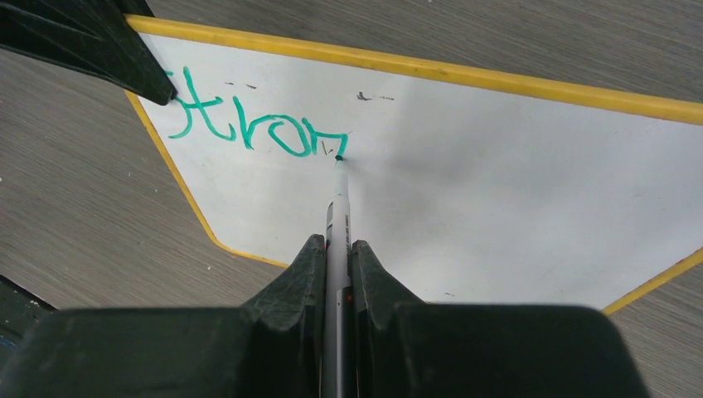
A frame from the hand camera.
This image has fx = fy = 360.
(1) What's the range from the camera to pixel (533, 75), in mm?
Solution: The camera is 294 millimeters from pixel (533, 75).
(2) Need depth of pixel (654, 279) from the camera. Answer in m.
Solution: Approximately 0.187 meters.
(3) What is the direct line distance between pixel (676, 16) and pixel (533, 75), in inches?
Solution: approx 4.3 inches
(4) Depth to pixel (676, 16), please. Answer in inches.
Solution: About 10.8 inches.
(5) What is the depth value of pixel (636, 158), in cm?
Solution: 13.7 centimeters, roughly.
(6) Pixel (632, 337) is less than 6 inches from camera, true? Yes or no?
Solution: no
